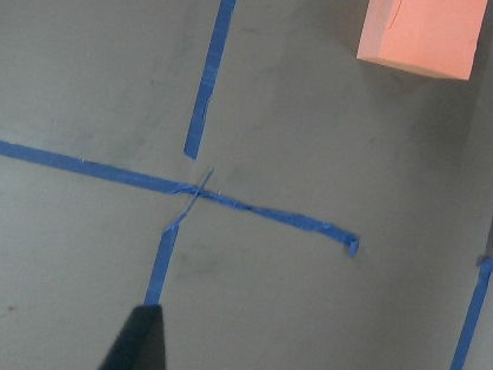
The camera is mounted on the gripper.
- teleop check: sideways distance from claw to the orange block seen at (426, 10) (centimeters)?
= 7.2 to the right
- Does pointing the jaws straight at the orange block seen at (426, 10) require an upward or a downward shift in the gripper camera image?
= up
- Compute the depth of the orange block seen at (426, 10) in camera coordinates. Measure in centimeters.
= 33.0
